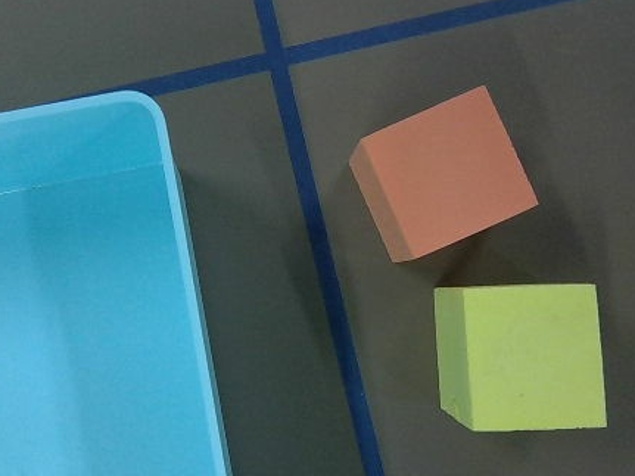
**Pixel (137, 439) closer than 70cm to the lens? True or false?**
True

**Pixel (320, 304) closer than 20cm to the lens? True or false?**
False

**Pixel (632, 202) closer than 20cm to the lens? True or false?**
False

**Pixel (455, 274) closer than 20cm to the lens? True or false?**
False

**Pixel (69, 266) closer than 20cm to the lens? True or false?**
False

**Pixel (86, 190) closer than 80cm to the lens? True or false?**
True

